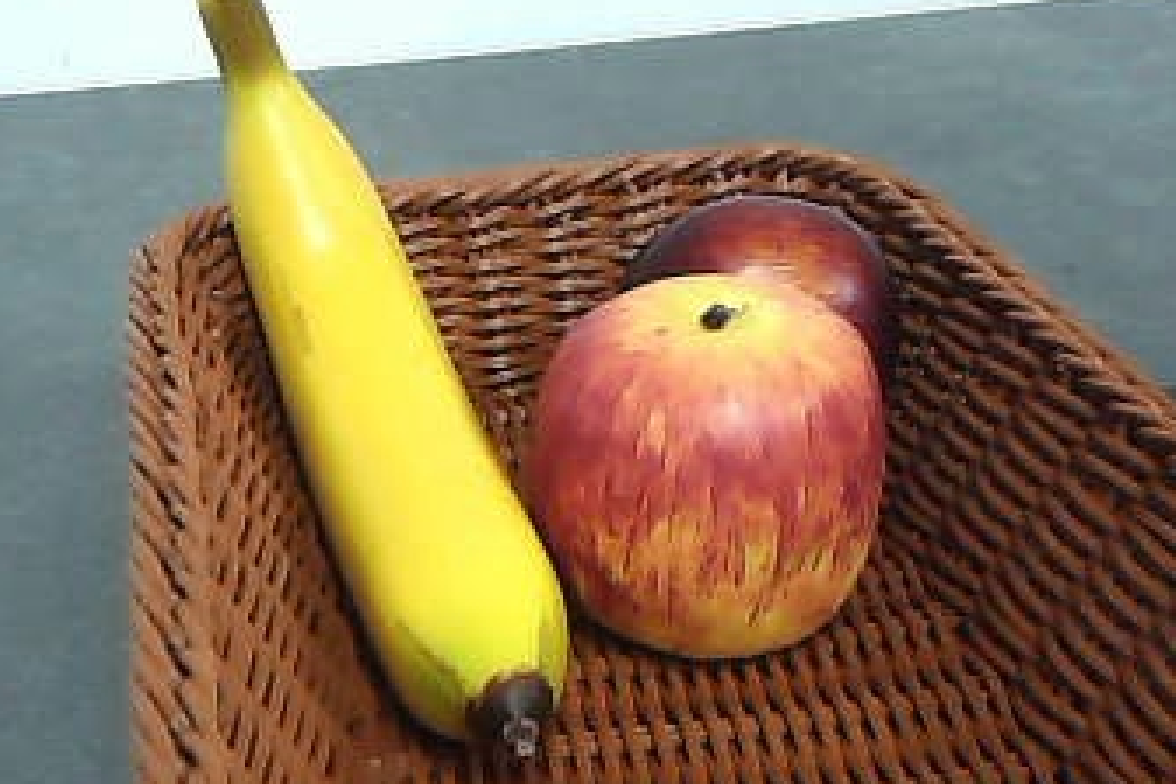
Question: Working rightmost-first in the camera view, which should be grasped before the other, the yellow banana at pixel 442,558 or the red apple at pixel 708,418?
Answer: the red apple

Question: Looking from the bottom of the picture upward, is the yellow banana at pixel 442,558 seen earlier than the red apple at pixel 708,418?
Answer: yes

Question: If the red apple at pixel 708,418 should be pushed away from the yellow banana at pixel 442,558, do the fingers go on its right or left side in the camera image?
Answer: left

